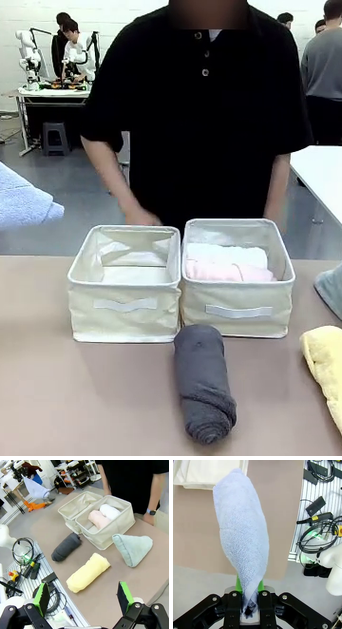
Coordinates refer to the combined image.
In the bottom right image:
Input: Looking at this photo, what's the depth of the light blue towel at (241, 530)? A rough figure will do.
Output: 15 cm.
Input: what is distance of the spot at pixel (261, 506) to the camera
A rough figure will do.
Output: 55 cm.
Input: The spot at pixel (185, 483) — depth? A rough figure will do.
Output: 38 cm.
Input: The spot at pixel (218, 475) vs the spot at pixel (329, 471): is the first one nearer the camera?
Output: Yes.
Input: Depth to the spot at pixel (312, 478), please. A rough figure will do.
Output: 66 cm.
